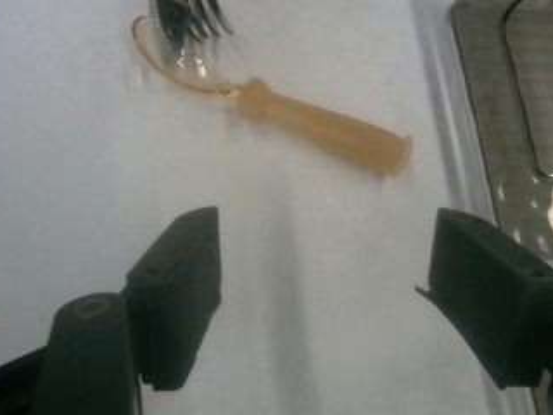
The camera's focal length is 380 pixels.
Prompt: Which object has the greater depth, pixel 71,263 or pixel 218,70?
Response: pixel 218,70

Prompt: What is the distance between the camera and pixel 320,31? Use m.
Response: 0.191

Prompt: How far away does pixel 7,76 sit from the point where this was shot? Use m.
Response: 0.155

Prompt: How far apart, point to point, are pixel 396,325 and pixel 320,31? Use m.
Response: 0.149

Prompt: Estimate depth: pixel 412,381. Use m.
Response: 0.165

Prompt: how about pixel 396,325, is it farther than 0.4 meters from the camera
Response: no

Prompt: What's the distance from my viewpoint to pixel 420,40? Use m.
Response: 0.203

